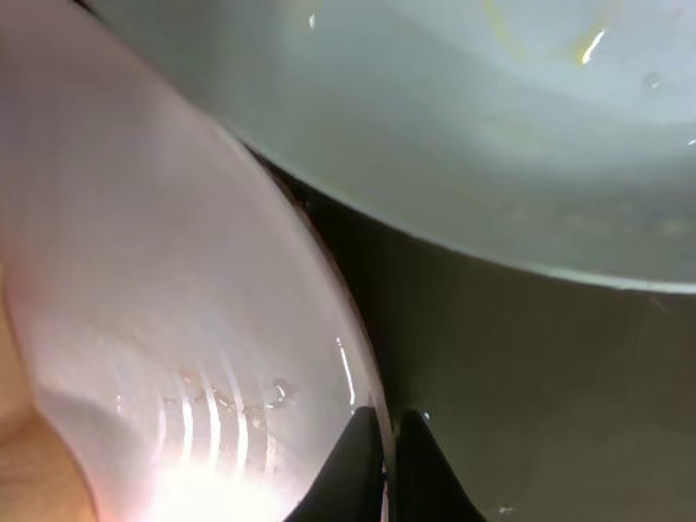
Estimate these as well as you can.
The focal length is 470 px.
[INFO] the tray floor at 624,392 distance from viewpoint: 8.7 centimetres.
[INFO] the point at 632,154 compared to the point at 482,355, nearer: The point at 632,154.
[INFO] closer one (the point at 241,412, the point at 248,80): The point at 248,80.
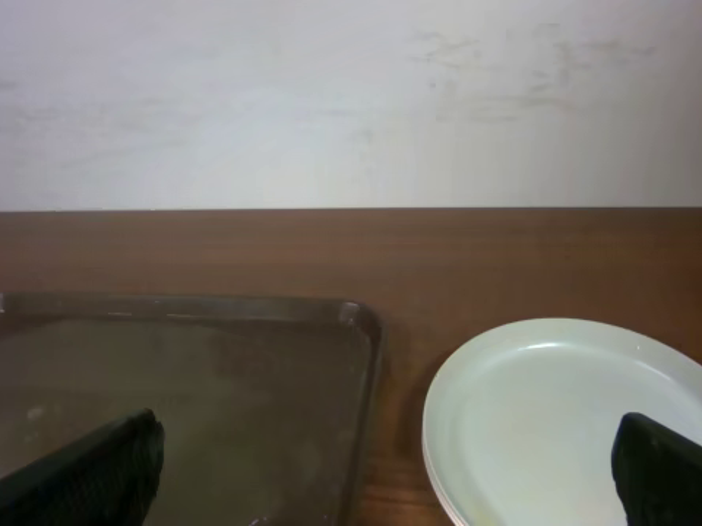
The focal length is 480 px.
[INFO] the point at 391,481 distance from viewpoint: 27.4 centimetres.
[INFO] the point at 312,317 compared to the point at 373,24, nearer: The point at 312,317.
[INFO] closer one (the point at 119,174, the point at 657,240): The point at 657,240.
